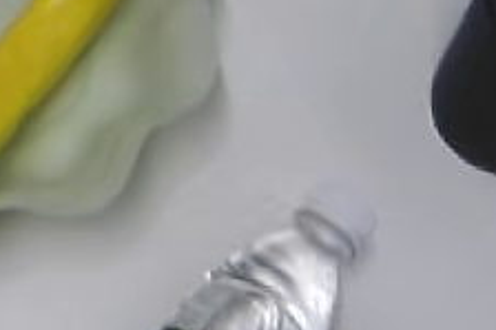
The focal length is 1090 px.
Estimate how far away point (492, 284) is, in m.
0.488
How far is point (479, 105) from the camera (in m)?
0.463
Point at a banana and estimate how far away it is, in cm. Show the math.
Position in the image: (38, 47)
Endpoints: (1, 38), (56, 82)
Size in pixels = sqrt((56 - 1)^2 + (82 - 38)^2) = 70 px
True size: about 3.1 cm
Depth = focal length * true size / size in pixels = 1090 * 3.1 / 70 = 48.3 cm
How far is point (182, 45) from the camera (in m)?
0.480
